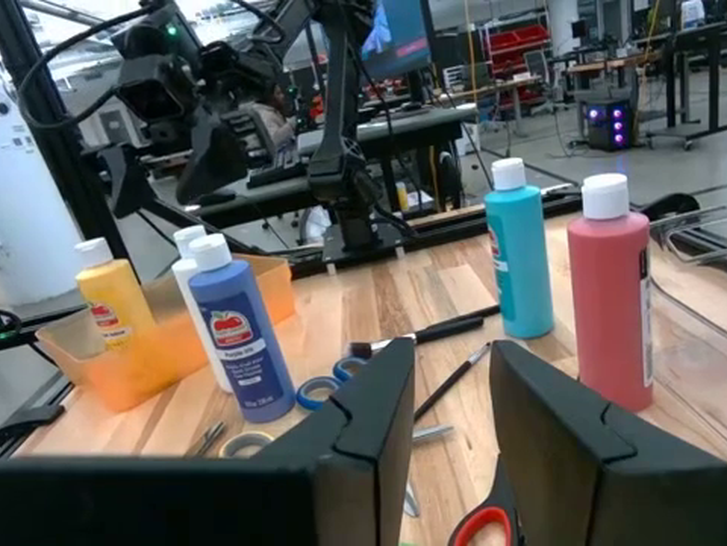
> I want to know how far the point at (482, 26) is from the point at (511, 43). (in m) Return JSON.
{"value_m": 0.333}
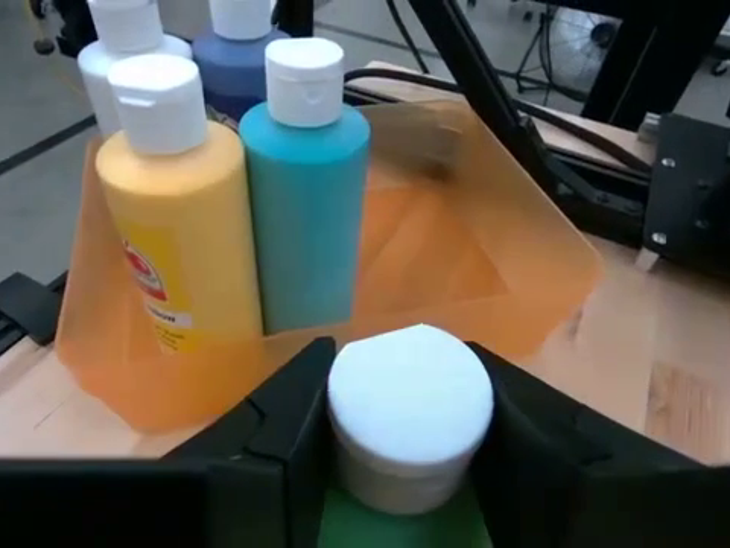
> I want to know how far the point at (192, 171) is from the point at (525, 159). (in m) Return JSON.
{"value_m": 0.236}
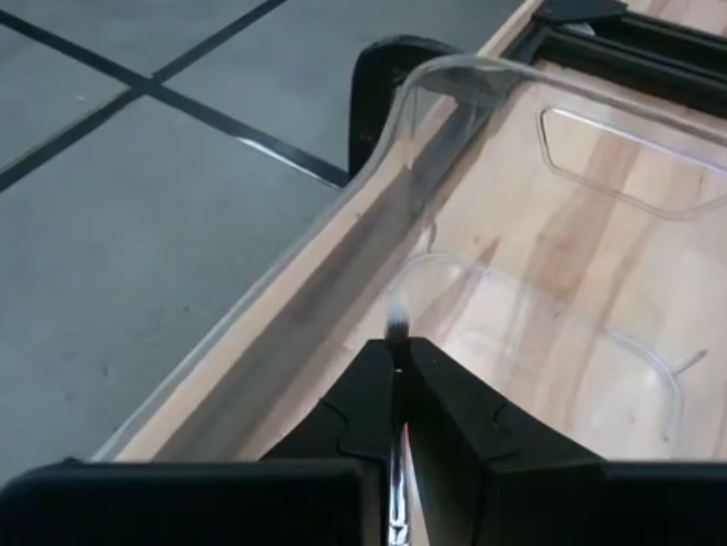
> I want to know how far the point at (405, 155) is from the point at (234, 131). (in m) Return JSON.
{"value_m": 1.508}
